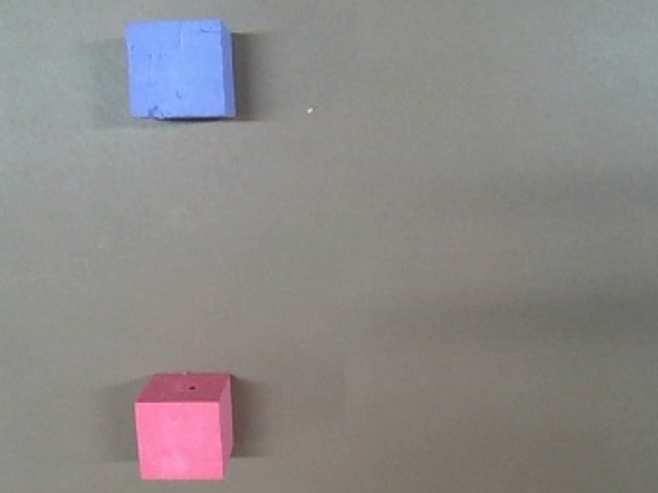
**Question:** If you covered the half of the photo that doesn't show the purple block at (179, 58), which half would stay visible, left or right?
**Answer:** left

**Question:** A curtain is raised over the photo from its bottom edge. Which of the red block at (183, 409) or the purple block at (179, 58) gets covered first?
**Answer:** the red block

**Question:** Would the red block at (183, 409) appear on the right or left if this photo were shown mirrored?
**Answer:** right

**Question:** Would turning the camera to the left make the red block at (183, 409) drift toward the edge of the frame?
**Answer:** no

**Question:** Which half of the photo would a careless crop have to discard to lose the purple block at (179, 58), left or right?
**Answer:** left

